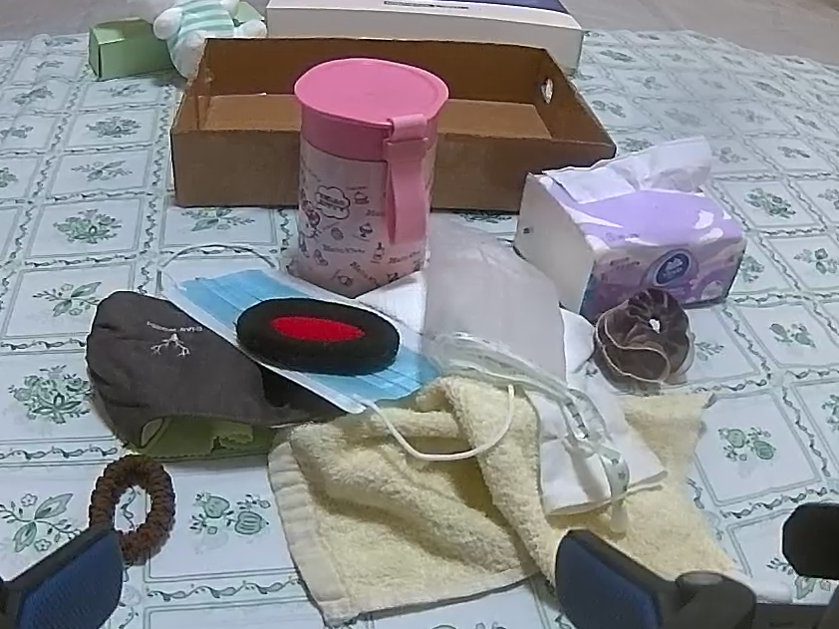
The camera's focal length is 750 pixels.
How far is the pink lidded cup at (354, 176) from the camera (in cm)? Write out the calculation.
Actual size ≈ 8.3 cm
Edges: (298, 168), (432, 187)
Size in pixels = √((432 - 298)² + (187 - 168)²) = 135 px
Depth = focal length × actual size / size in pixels = 750 × 8.3 / 135 = 46.1 cm
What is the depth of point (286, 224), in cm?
54.3
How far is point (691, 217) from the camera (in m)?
0.454
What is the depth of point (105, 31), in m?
0.735
